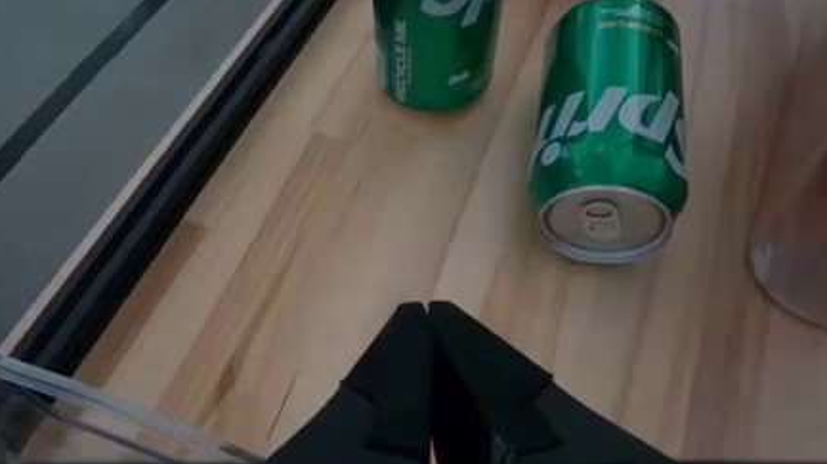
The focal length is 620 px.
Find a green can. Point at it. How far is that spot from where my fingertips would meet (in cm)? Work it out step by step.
Where the fingertips would meet: pixel (419, 333), depth ~ 11.0 cm
Green can: pixel (610, 178), depth ~ 24.4 cm
Ahead = object depth - fingertip depth = 24.4 - 11.0 = 13.4 cm
Right of the fingertips ~ 8.8 cm
Down from the fingertips ~ -3.8 cm
Total distance = sqrt(ahead**2 + right**2 + down**2) = sqrt(13.4**2 + 8.8**2 + (-3.8)**2) = 16.5 cm
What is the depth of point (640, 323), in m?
0.271
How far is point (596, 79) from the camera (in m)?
0.268
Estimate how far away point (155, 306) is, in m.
0.290
